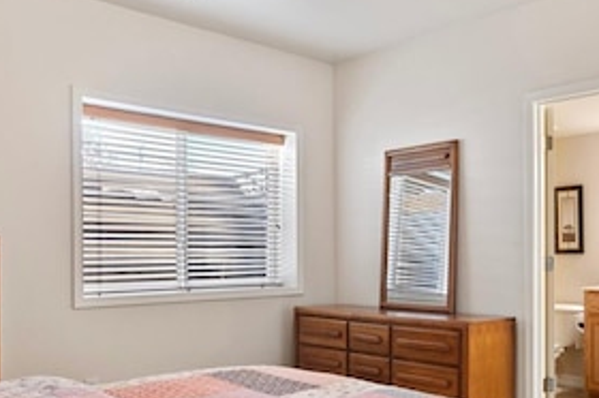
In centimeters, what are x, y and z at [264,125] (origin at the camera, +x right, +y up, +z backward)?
(-20, 50, -476)

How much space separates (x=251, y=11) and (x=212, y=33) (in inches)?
19.8

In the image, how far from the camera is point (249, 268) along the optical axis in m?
4.70

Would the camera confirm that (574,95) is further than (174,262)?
No

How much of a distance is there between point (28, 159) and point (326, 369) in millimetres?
2103

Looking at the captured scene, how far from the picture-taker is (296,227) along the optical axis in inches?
191

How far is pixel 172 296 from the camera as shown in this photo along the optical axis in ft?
14.1

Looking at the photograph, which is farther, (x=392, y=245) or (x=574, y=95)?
(x=392, y=245)

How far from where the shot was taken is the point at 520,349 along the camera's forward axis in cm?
363

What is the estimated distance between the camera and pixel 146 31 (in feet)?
14.2

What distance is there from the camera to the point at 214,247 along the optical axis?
4.57 meters

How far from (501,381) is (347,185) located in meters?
1.96

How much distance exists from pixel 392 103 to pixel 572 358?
106 inches

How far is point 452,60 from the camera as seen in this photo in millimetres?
4176

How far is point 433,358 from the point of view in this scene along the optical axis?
3.58m

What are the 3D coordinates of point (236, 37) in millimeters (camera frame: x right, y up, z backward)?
(-371, 1064, -4656)

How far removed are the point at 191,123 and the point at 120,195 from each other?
2.16 ft

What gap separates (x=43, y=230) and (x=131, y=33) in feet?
4.15

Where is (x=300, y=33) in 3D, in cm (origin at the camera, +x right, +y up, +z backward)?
(5, 108, -449)

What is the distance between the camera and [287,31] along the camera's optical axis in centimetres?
447
